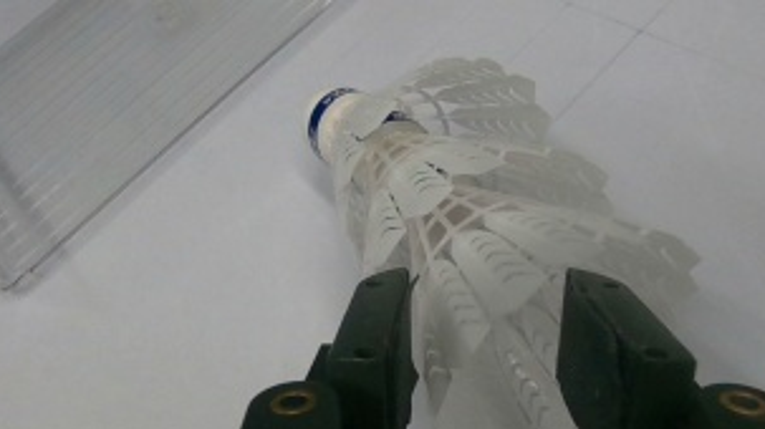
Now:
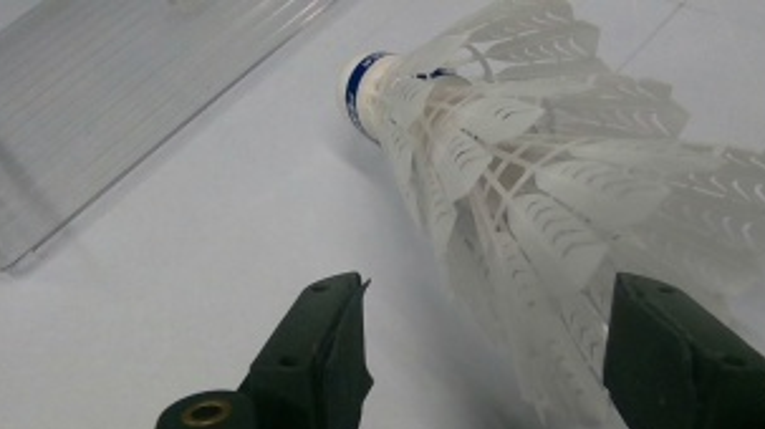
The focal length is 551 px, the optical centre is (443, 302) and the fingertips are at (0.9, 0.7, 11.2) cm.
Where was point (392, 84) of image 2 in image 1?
[347, 126]
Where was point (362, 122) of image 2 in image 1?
[324, 157]
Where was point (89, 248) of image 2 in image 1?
[82, 269]
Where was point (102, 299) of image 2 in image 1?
[93, 319]
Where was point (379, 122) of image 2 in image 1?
[337, 159]
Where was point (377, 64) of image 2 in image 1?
[336, 102]
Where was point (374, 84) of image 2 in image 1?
[333, 123]
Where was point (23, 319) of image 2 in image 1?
[24, 336]
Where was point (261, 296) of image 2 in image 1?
[234, 321]
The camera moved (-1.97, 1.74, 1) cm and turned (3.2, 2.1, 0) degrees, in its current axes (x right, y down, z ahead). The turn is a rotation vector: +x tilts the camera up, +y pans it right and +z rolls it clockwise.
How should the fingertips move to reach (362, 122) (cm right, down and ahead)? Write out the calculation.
In image 1: (324, 157)
Lens distortion: small
Without the rotation = (324, 157) rotated by (-3.2, -2.1, 0) degrees = (304, 188)
Parallax in y = 188 - 122 = 66 px
Pixels from centre = 188 - 302 = -114 px
Depth = (focal length * move down - pixels from centre * move ahead) / parallax = (551 * 1.74 - (-114) * 1) / 66 = (958.74 - (-114)) / 66 = 1072.74 / 66 = 16.3 cm
Right of the camera = (x - centre x) * depth / focal length = (362 - 443) * 16.3 / 551 = -2.4 cm
Down from the camera = (y - centre y) * depth / focal length = (122 - 302) * 16.3 / 551 = -5.3 cm
From the fingertips = (right, down, depth) - fingertips = (-2.4, -5.3, 16.3) - (0.9, 0.7, 11.2) = (-3.3, -6.0, 5.1) cm
If I closed now, would that point be between the fingertips? no
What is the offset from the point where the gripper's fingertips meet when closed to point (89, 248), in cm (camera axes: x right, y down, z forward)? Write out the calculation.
In image 1: (82, 269)
Lens distortion: small
Without the rotation = (82, 269) rotated by (-3.2, -2.1, 0) degrees = (53, 299)
Parallax in y = 299 - 248 = 51 px
Pixels from centre = 299 - 302 = -3 px
Depth = (focal length * move down - pixels from centre * move ahead) / parallax = (551 * 1.74 - (-3) * 1) / 51 = (958.74 - (-3)) / 51 = 961.74 / 51 = 18.9 cm
Right of the camera: about -12.3 cm
Down from the camera: about -1.9 cm
From the fingertips = (right, down, depth) - fingertips = (-12.3, -1.9, 18.9) - (0.9, 0.7, 11.2) = (-13.2, -2.6, 7.7) cm
If I closed now, would that point be between the fingertips? no
